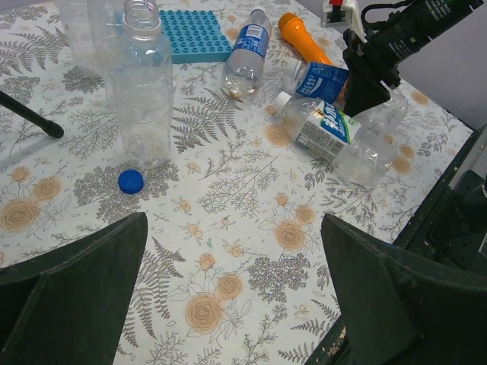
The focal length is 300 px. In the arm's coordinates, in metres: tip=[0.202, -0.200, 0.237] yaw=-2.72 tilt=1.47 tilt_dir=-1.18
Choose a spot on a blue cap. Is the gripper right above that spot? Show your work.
Blue cap: at (131, 180)
Where the gripper would land: (192, 309)
Error right in the picture ~ -0.091 m
Error up in the picture ~ 0.145 m
Picture right, in the arm's axes = (cos(yaw), sin(yaw)) = (cos(-2.72), sin(-2.72)) = (-0.912, -0.409)
Picture up, in the arm's axes = (-sin(yaw), cos(yaw)) = (0.409, -0.912)
Move = error right * picture right + error up * picture up = -0.091 * (-0.912, -0.409) + 0.145 * (0.409, -0.912) = (0.142, -0.095) m
Goal = tip + move = (0.202, -0.200) + (0.142, -0.095) = (0.344, -0.295) m
Length of the move = sqrt(0.142**2 + (-0.095)**2) = 0.171 m
Lined up (within 0.02 m)? 0.171 >= 0.02, so no
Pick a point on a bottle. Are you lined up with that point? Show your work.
Bottle: at (242, 75)
Where the gripper would land: (192, 309)
Error right in the picture ~ 0.047 m
Error up in the picture ~ 0.357 m
Picture right, in the arm's axes = (cos(yaw), sin(yaw)) = (cos(-2.72), sin(-2.72)) = (-0.912, -0.409)
Picture up, in the arm's axes = (-sin(yaw), cos(yaw)) = (0.409, -0.912)
Move = error right * picture right + error up * picture up = 0.047 * (-0.912, -0.409) + 0.357 * (0.409, -0.912) = (0.103, -0.345) m
Goal = tip + move = (0.202, -0.200) + (0.103, -0.345) = (0.305, -0.545) m
Length of the move = sqrt(0.103**2 + (-0.345)**2) = 0.360 m
Lined up (within 0.02 m)? 0.360 >= 0.02, so no
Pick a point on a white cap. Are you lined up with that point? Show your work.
White cap: at (283, 98)
Where the gripper would land: (192, 309)
Error right in the picture ~ 0.109 m
Error up in the picture ~ 0.302 m
Picture right, in the arm's axes = (cos(yaw), sin(yaw)) = (cos(-2.72), sin(-2.72)) = (-0.912, -0.409)
Picture up, in the arm's axes = (-sin(yaw), cos(yaw)) = (0.409, -0.912)
Move = error right * picture right + error up * picture up = 0.109 * (-0.912, -0.409) + 0.302 * (0.409, -0.912) = (0.024, -0.320) m
Goal = tip + move = (0.202, -0.200) + (0.024, -0.320) = (0.226, -0.520) m
Length of the move = sqrt(0.024**2 + (-0.320)**2) = 0.321 m
Lined up (within 0.02 m)? 0.321 >= 0.02, so no
